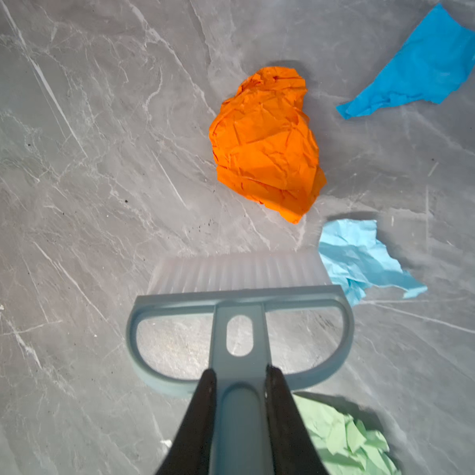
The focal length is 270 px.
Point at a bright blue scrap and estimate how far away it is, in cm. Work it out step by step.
Pixel: (417, 69)
Edges: (395, 54), (442, 101)
Apparent size = √((442 - 395)² + (101 - 54)²) = 66 px
Real size ≈ 4.9 cm
Distance from the camera = focal length × real size / apparent size = 270 × 4.9 / 66 = 20.0 cm
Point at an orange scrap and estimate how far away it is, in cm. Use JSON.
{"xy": [265, 139], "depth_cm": 21.4}
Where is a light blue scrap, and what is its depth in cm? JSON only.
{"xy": [360, 263], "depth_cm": 20.6}
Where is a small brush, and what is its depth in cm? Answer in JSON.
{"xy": [241, 296], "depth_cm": 11.6}
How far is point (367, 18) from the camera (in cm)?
21.9
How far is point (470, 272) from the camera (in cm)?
20.4
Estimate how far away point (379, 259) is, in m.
0.21
